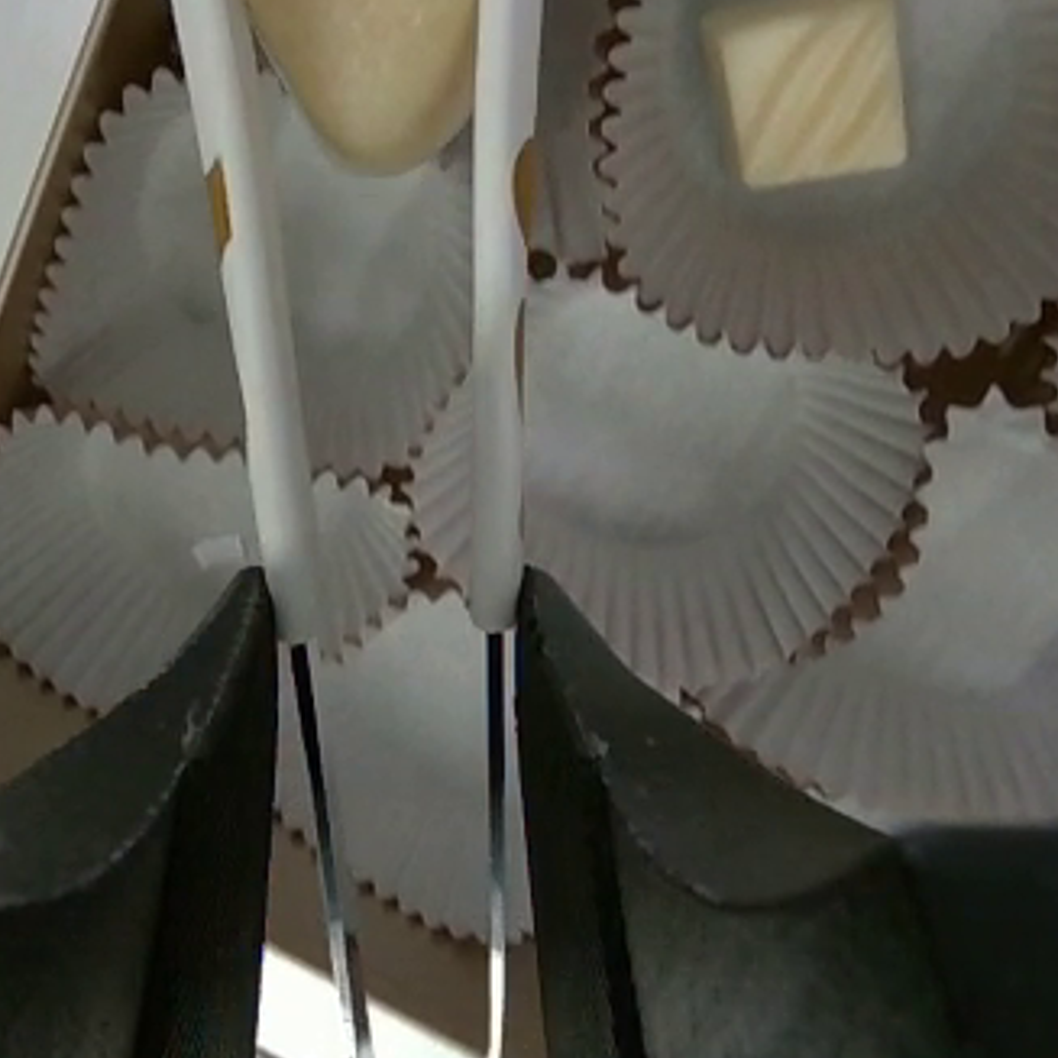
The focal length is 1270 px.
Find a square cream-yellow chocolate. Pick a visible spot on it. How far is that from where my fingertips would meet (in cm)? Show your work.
Where the fingertips would meet: at (399, 608), depth ≈ 14.9 cm
Square cream-yellow chocolate: at (804, 69), depth ≈ 17.4 cm
Ahead = object depth − fingertip depth = 17.4 − 14.9 = 2.5 cm
Right of the fingertips ≈ 5.5 cm
Down from the fingertips ≈ -7.1 cm
Straight-line distance = √(ahead² + right² + down²) = √(2.5² + 5.5² + (-7.1)²) = 9.3 cm
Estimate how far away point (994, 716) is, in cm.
20.3
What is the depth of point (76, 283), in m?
0.190
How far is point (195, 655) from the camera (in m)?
0.119
